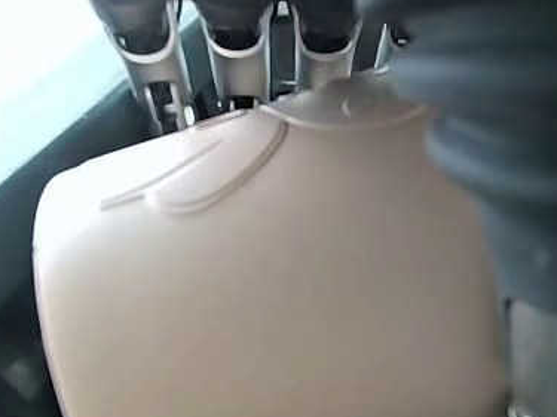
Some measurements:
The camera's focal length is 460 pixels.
**Seen from the camera, which is farther off, the point at (318, 39) or the point at (427, 264)?**
point at (318, 39)

**Which one is more distant from the lens: the point at (113, 264) or the point at (77, 131)?**
point at (77, 131)

**what is distance of the point at (106, 337) to the camera
I need it in inches.**
3.3

**Which has the larger depth value, the point at (171, 46) or the point at (75, 336)?**
point at (171, 46)

**If you measured straight from the point at (171, 46) to the point at (318, 39) with a ruler, what would you get in inches?**
1.5

**Report the point-to-point distance between the point at (106, 337) and the point at (75, 336). I need it in inches.**
0.2

